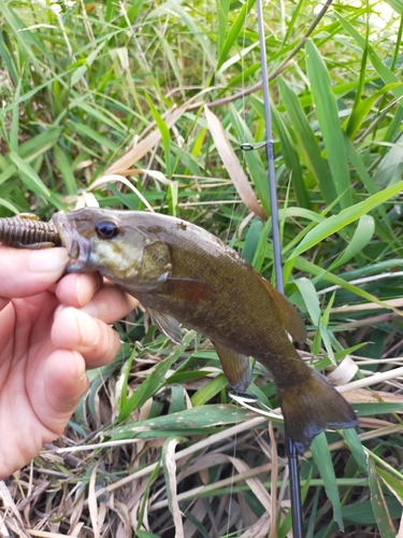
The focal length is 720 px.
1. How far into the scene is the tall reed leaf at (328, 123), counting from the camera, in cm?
59.4
